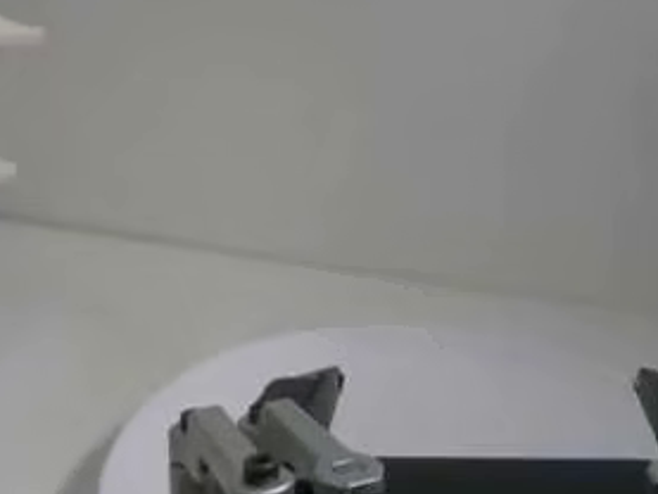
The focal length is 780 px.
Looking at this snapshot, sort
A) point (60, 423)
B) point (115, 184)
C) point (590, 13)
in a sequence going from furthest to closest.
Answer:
1. point (115, 184)
2. point (590, 13)
3. point (60, 423)

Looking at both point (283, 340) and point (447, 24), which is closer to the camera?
point (283, 340)

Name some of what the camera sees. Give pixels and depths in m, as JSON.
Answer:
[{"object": "plate", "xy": [471, 383], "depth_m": 0.469}]

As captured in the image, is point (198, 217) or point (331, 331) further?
point (198, 217)

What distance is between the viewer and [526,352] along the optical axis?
0.489 metres

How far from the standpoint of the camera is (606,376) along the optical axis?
0.482 meters

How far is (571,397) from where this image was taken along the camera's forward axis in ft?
1.520

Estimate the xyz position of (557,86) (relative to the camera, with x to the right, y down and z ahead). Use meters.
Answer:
(0.186, -0.131, 0.610)

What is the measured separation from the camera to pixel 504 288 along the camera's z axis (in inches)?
26.35

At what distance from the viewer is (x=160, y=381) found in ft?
1.549

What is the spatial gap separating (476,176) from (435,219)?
5.0 cm

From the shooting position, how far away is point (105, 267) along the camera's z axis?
2.053 ft

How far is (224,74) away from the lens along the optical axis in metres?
0.639

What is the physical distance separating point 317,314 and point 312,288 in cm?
5.4

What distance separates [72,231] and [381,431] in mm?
364

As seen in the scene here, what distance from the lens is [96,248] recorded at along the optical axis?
0.662 metres

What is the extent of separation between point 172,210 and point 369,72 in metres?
0.203

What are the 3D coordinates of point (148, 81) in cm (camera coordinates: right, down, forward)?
(-14.2, -13.3, 64.8)
